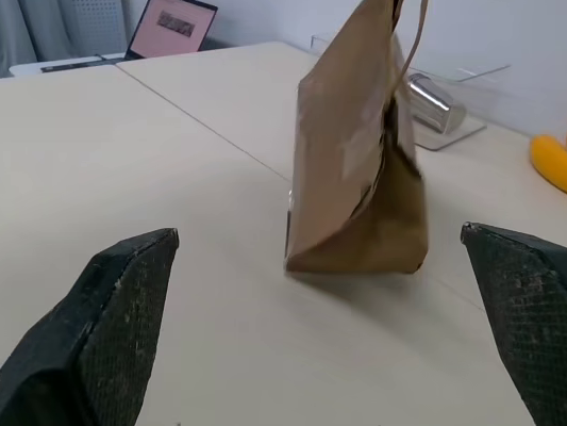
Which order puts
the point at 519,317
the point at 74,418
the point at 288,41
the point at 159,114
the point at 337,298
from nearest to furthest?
the point at 74,418 < the point at 519,317 < the point at 337,298 < the point at 159,114 < the point at 288,41

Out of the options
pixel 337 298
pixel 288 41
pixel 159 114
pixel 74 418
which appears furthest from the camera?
pixel 288 41

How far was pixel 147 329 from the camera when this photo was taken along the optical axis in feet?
0.27

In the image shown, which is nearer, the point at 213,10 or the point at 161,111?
the point at 161,111

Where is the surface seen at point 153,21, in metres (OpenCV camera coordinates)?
(-0.370, -0.543, 1.166)

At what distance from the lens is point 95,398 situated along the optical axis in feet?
0.20

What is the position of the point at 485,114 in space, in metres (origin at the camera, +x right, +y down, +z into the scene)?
(0.323, -0.158, 0.670)

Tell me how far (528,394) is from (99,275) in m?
0.08

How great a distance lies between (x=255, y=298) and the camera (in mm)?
320

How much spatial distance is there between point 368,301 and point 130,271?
275 mm

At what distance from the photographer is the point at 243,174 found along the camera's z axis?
18.35 inches

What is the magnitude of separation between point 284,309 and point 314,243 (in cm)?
5.7

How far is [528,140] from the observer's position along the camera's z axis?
2.056 ft

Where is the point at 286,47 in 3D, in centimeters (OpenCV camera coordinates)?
(0.6, -36.0, 90.3)

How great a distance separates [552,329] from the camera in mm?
72

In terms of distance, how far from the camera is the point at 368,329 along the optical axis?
12.01 inches

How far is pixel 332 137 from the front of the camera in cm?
28.5

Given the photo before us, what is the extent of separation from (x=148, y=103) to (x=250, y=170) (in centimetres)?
23.6

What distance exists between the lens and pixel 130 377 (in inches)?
2.90

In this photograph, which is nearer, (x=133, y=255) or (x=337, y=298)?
(x=133, y=255)

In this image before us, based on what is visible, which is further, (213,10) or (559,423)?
(213,10)

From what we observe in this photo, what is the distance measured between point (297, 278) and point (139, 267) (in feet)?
0.88

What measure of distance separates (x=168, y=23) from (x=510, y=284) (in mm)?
1220
